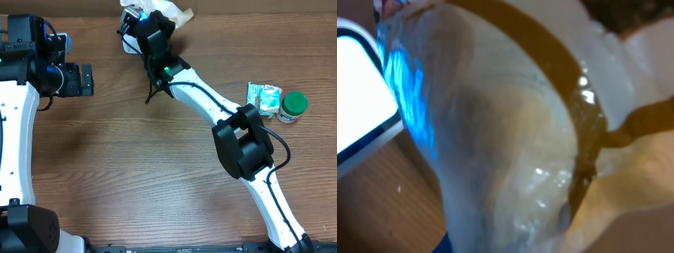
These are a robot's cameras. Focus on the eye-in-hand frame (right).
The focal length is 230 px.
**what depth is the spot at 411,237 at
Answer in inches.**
around 9.5 in

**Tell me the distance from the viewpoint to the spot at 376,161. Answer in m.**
around 0.229 m

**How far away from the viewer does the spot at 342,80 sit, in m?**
around 0.137 m

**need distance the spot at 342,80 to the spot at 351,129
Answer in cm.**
around 3.2 cm

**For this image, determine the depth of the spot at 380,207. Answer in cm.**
around 21.9 cm

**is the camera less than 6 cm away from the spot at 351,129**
no

